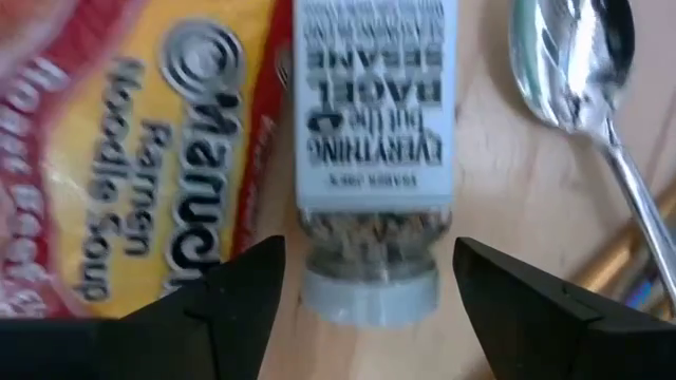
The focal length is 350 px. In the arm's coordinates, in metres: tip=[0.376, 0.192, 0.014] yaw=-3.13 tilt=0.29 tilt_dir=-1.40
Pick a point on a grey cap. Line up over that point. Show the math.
Grey cap: pixel (370, 293)
Where the gripper would land: (372, 251)
Offset right in the picture ≈ -0.001 m
Offset up in the picture ≈ -0.007 m
Picture right, in the arm's axes = (cos(yaw), sin(yaw)) = (cos(-3.13), sin(-3.13)) = (-1.000, -0.012)
Picture up, in the arm's axes = (-sin(yaw), cos(yaw)) = (0.012, -1.000)
Move = offset right × picture right + offset up × picture up = -0.001 × (-1.000, -0.012) + (-0.007) × (0.012, -1.000) = (0.001, 0.007) m
Target = tip + move = (0.376, 0.192) + (0.001, 0.007) = (0.377, 0.199) m
Distance to move = √(0.001² + 0.007²) = 0.007 m
Lined up before moving (within 0.02 m)? 0.007 < 0.02, so yes
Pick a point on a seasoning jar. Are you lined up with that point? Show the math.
Seasoning jar: pixel (375, 117)
Where the gripper would land: (372, 251)
Offset right in the picture ≈ -0.001 m
Offset up in the picture ≈ 0.039 m
Picture right, in the arm's axes = (cos(yaw), sin(yaw)) = (cos(-3.13), sin(-3.13)) = (-1.000, -0.012)
Picture up, in the arm's axes = (-sin(yaw), cos(yaw)) = (0.012, -1.000)
Move = offset right × picture right + offset up × picture up = -0.001 × (-1.000, -0.012) + 0.039 × (0.012, -1.000) = (0.001, -0.039) m
Target = tip + move = (0.376, 0.192) + (0.001, -0.039) = (0.377, 0.153) m
Distance to move = √(0.001² + (-0.039)²) = 0.039 m
Lined up (within 0.02 m)? 0.039 ≥ 0.02, so no
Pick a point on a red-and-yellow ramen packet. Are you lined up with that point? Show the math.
Red-and-yellow ramen packet: pixel (128, 158)
Where the gripper would land: (372, 251)
Offset right in the picture ≈ -0.068 m
Offset up in the picture ≈ 0.029 m
Picture right, in the arm's axes = (cos(yaw), sin(yaw)) = (cos(-3.13), sin(-3.13)) = (-1.000, -0.012)
Picture up, in the arm's axes = (-sin(yaw), cos(yaw)) = (0.012, -1.000)
Move = offset right × picture right + offset up × picture up = -0.068 × (-1.000, -0.012) + 0.029 × (0.012, -1.000) = (0.068, -0.028) m
Target = tip + move = (0.376, 0.192) + (0.068, -0.028) = (0.444, 0.164) m
Distance to move = √(0.068² + (-0.028)²) = 0.074 m
Lined up (within 0.02 m)? 0.074 ≥ 0.02, so no
